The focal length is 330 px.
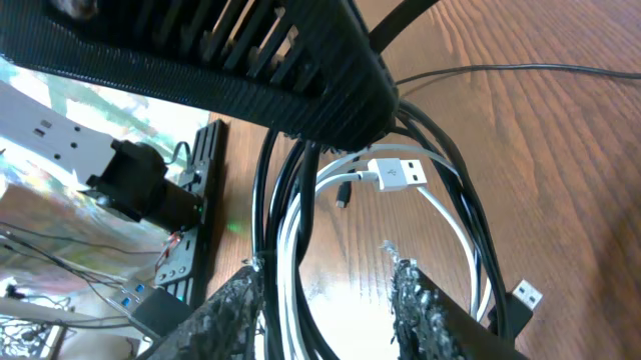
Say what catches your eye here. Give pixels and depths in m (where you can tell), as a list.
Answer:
- black plug [526, 294]
- thin dark wire [521, 67]
- white plug [399, 172]: 0.136 m

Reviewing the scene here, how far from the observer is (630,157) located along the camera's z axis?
25.6cm

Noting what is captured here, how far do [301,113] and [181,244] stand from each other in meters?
0.432

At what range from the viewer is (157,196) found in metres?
0.417

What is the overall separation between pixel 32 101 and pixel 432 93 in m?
0.436

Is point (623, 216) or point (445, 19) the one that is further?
point (445, 19)

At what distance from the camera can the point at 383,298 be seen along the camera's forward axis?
0.981ft

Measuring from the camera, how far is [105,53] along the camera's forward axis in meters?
0.061

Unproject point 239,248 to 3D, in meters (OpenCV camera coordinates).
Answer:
(-0.102, 0.093, 0.429)

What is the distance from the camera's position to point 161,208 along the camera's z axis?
1.387ft

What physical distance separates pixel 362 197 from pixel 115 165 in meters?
0.287

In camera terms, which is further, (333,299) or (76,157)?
(76,157)

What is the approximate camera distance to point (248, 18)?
0.212ft

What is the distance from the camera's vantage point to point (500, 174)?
301mm

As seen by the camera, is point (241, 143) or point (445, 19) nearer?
point (445, 19)

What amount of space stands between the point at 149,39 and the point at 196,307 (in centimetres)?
40.0

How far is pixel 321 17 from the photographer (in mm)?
59

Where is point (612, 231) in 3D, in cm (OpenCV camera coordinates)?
(21.7, 3.9, 23.7)
